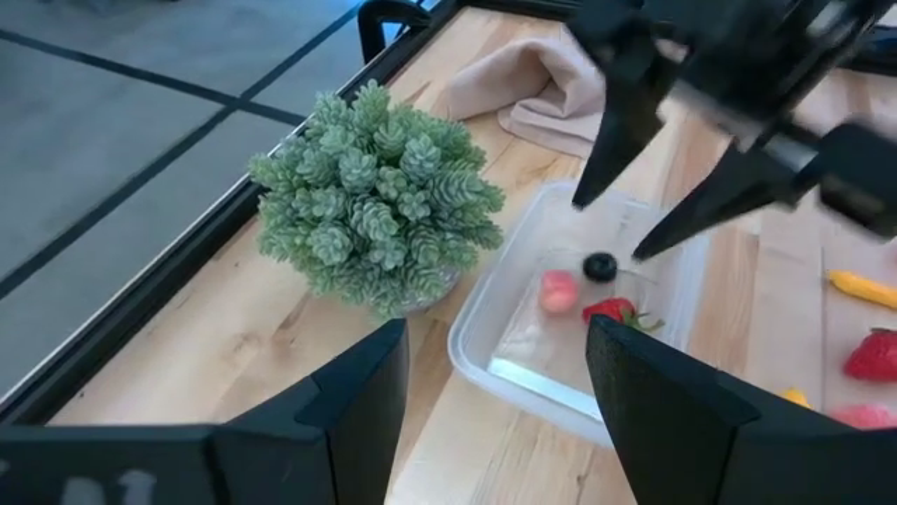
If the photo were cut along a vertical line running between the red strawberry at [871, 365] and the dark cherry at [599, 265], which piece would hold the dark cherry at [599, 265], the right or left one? Left
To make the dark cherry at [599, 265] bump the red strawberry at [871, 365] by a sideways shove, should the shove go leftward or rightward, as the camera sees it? Rightward
